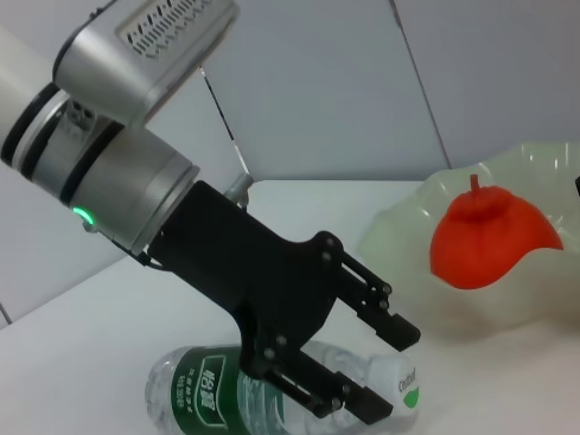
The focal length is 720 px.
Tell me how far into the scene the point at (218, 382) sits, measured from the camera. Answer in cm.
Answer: It's roughly 43.3 centimeters from the lens.
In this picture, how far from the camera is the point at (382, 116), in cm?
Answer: The depth is 80.5 centimeters.
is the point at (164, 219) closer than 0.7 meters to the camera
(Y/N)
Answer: Y.
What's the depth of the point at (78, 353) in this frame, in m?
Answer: Estimated at 0.712 meters.
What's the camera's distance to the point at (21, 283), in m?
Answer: That's 0.904 meters.
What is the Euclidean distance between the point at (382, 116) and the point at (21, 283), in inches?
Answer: I get 19.4 inches.
